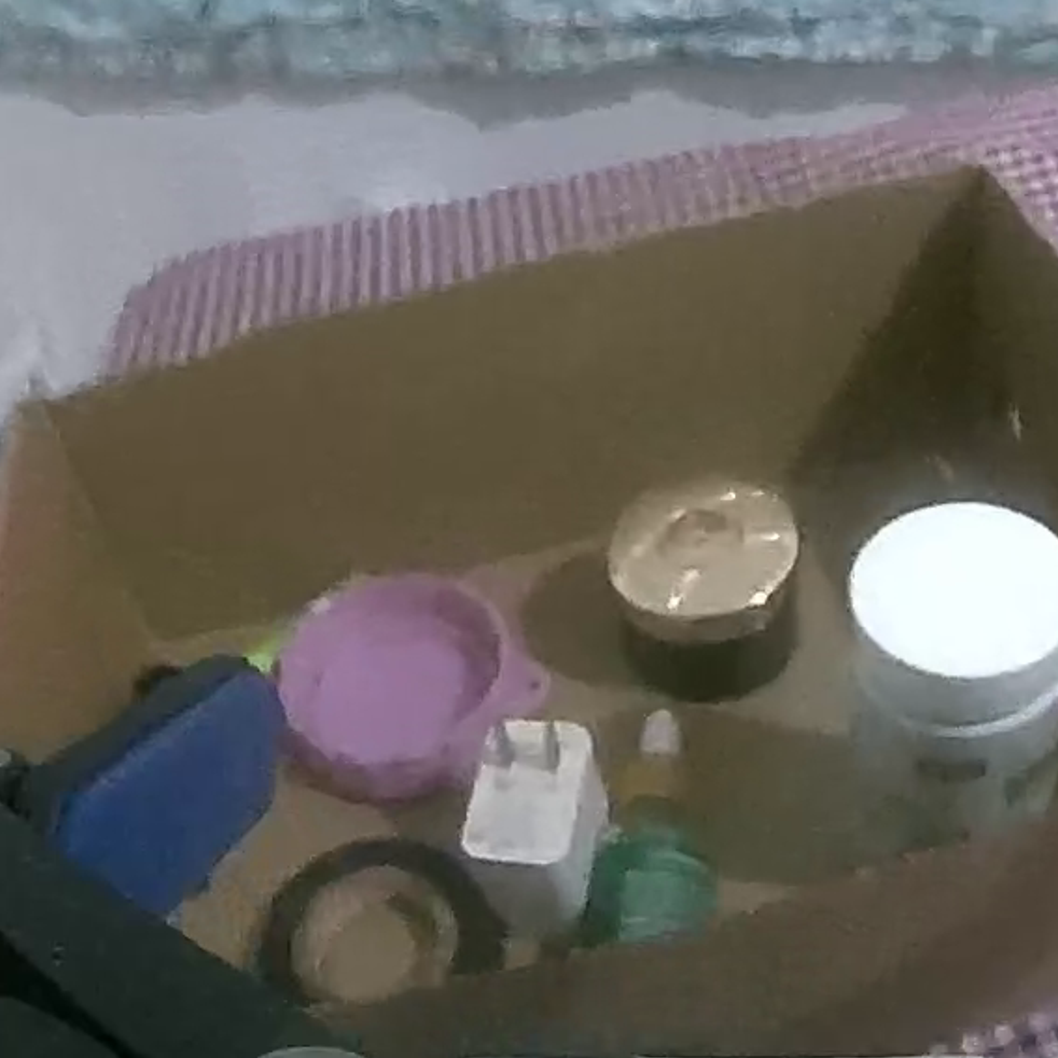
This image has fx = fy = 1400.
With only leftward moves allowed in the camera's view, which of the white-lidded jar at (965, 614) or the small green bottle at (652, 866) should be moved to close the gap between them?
the white-lidded jar
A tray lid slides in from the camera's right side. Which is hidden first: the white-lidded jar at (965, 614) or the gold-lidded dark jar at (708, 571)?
the white-lidded jar
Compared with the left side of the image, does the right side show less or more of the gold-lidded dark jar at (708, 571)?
more
